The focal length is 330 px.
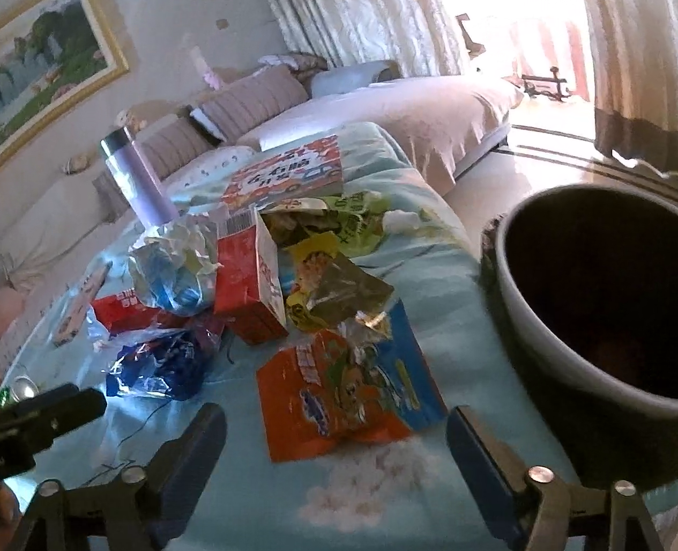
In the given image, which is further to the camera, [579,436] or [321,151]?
[321,151]

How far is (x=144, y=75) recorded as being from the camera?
1664 mm

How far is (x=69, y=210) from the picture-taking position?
1.46 metres

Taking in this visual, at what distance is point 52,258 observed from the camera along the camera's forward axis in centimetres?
142.4

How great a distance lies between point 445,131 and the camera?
41.04 inches

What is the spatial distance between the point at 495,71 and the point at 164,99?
2.83m

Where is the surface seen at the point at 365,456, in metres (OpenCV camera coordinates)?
(0.013, 0.082, 0.135)

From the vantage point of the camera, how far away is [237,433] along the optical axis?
0.17 m

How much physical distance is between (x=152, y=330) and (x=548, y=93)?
10.736 feet

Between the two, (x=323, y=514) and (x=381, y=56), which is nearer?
(x=323, y=514)

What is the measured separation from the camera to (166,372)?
18.2 centimetres

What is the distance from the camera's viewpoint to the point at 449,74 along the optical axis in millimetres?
1663

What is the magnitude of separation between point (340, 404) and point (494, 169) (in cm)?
148.1

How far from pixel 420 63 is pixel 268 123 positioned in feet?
3.33

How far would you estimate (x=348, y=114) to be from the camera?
1242 mm

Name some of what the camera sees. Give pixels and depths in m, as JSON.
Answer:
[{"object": "yellow wrapper", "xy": [328, 283], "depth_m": 0.186}, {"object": "dark round bin", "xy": [531, 326], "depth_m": 0.130}, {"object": "red carton", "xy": [247, 283], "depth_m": 0.192}, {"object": "orange snack bag", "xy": [328, 401], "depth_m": 0.145}]

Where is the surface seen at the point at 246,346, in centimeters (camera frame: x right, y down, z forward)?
(-6.4, 4.8, 21.9)

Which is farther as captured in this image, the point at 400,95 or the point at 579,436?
the point at 400,95
